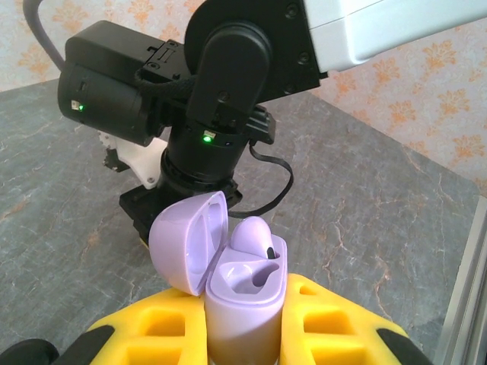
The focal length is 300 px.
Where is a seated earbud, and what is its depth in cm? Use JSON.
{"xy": [251, 237], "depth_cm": 8.9}
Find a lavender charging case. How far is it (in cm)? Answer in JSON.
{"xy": [195, 255], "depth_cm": 7.8}
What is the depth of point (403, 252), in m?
0.41
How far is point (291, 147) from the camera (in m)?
0.53
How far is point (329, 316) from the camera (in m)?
0.07
